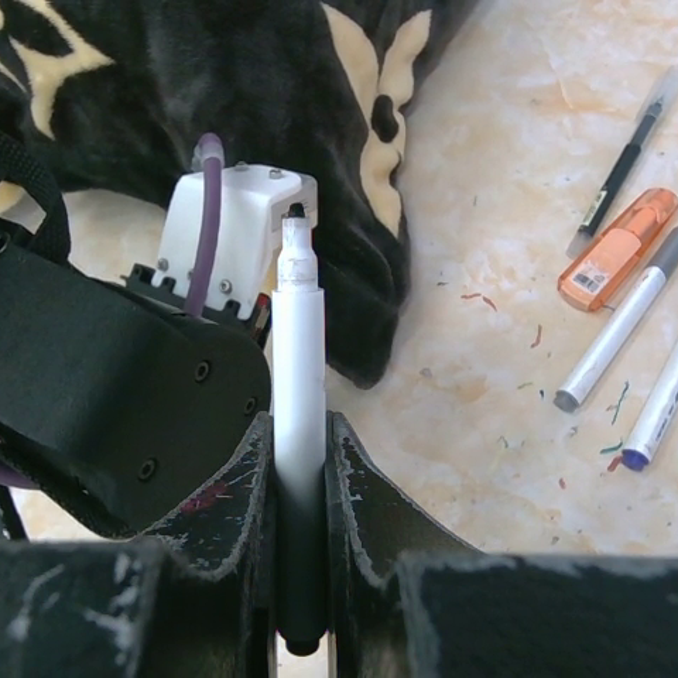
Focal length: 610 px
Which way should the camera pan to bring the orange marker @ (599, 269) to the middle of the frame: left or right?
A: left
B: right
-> B
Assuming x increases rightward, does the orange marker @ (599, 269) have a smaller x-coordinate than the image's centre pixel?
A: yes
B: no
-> B
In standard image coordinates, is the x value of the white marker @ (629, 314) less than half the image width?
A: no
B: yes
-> A
